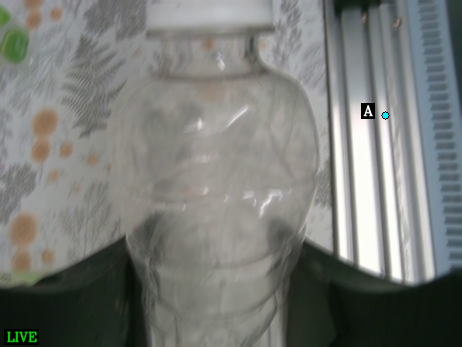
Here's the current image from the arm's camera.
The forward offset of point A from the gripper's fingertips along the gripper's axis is 7.5 in.
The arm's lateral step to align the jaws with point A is 7.3 in right.
